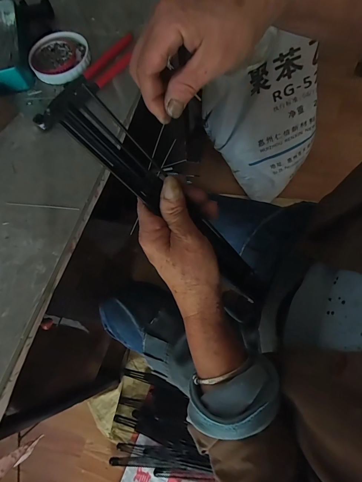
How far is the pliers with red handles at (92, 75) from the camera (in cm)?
41.2
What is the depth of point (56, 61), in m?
0.427
